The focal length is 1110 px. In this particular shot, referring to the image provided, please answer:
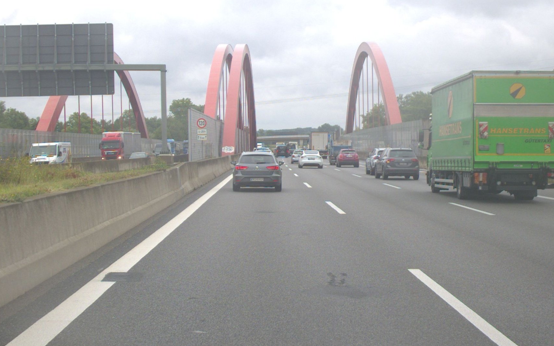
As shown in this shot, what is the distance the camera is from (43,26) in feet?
253

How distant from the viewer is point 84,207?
1543 centimetres

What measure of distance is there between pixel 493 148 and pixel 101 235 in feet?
55.3

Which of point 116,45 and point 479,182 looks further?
point 116,45

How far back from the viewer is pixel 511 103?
100 feet

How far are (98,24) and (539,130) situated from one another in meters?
51.4

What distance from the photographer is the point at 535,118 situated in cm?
3055

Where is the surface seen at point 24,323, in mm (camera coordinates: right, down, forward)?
(-2225, 1316, 9764)

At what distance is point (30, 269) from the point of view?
11.5m

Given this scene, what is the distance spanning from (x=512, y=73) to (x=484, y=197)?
423 cm

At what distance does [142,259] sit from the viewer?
15.1 metres

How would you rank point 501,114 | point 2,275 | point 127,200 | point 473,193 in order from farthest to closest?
point 473,193
point 501,114
point 127,200
point 2,275

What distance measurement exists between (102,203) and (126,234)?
6.15ft

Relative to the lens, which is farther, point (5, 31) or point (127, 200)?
point (5, 31)

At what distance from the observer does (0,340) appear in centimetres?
871

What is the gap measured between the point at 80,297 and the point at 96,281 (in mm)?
1540

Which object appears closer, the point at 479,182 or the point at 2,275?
the point at 2,275

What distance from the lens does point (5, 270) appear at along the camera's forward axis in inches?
417

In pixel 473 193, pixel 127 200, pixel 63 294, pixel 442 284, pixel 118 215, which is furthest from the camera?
pixel 473 193

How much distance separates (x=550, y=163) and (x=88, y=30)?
170 ft

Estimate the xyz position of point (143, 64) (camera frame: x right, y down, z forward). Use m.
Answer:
(-9.25, -7.48, 76.43)

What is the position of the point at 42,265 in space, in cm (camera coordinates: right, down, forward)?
(-256, 100, 1208)

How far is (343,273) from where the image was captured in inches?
533
